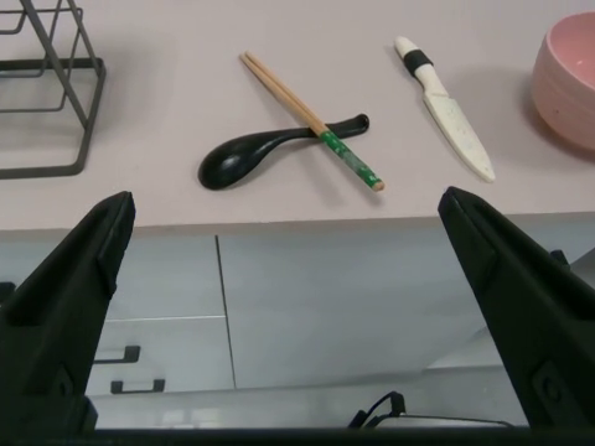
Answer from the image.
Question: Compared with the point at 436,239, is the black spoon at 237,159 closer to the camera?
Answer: Yes.

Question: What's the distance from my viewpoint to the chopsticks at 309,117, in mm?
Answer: Approximately 357mm.

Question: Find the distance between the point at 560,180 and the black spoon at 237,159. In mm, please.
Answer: My estimate is 280mm.

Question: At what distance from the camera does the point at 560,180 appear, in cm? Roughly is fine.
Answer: Somewhere near 37cm.

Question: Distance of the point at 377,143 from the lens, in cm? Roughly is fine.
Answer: Roughly 38cm from the viewpoint.

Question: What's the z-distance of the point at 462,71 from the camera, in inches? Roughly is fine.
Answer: Looks like 18in.

